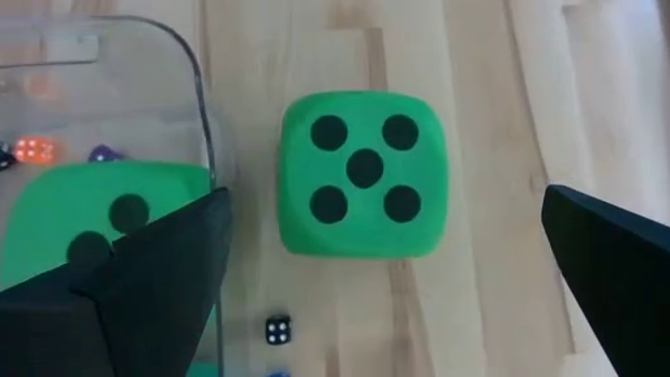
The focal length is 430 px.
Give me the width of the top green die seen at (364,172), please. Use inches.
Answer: About 3.0 inches across.
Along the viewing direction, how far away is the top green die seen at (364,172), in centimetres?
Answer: Maybe 19.3 centimetres.
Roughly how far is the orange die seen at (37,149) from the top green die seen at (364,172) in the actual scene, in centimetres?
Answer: Close to 21.0 centimetres.
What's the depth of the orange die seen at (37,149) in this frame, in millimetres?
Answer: I'd say 258 millimetres.
